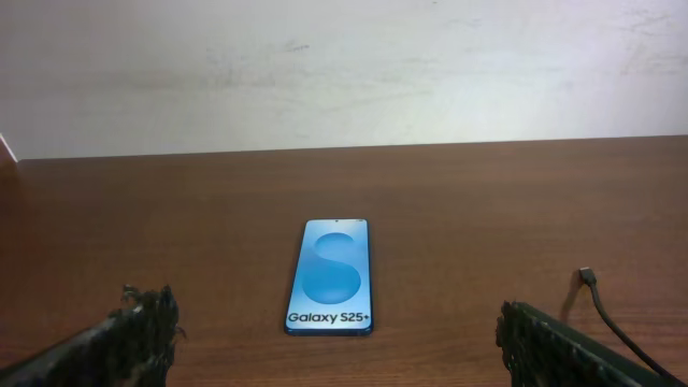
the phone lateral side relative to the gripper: Left.
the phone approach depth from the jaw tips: 6.7 inches.
